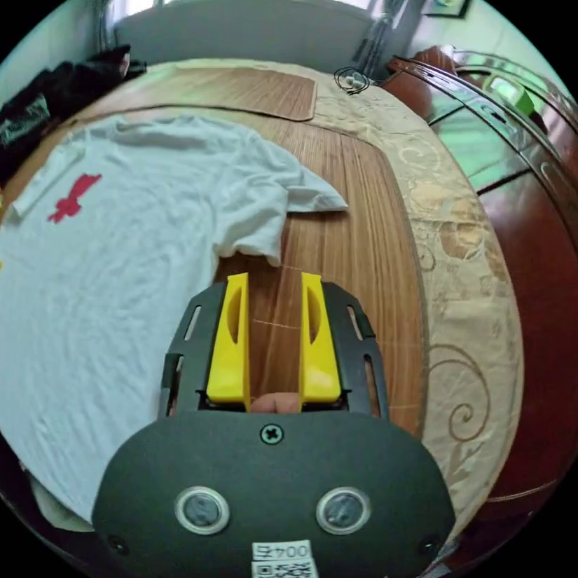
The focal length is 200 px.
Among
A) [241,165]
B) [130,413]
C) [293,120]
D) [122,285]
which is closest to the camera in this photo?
[130,413]

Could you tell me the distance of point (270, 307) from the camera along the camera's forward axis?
217 mm

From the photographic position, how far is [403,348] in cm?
23.0

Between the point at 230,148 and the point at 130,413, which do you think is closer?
the point at 130,413

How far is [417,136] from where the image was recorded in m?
0.428

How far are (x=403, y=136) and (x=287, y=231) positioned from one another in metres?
0.566

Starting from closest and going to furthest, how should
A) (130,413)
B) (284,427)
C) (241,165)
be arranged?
(284,427) → (130,413) → (241,165)

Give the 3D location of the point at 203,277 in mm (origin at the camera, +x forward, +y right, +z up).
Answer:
(205, -95, 13)

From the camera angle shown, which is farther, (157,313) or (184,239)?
(184,239)

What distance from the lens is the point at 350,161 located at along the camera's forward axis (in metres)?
0.367

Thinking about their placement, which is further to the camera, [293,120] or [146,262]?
[293,120]

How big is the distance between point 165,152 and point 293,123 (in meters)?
0.317

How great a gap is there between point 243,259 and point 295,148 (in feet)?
0.945

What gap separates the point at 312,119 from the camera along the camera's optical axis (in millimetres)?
425

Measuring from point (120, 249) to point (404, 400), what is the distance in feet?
1.361

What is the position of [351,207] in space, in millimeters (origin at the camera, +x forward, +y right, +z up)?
(306, 106, 135)

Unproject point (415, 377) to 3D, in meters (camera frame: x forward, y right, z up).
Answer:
(0.217, 0.171, -0.118)

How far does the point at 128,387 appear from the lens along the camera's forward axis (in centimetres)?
14.3

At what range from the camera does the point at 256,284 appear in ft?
0.732

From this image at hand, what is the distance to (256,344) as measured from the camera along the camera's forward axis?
20.0 cm

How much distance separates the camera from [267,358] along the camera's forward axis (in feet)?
0.646

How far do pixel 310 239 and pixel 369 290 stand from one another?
0.105 m

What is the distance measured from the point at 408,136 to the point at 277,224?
60.0 cm
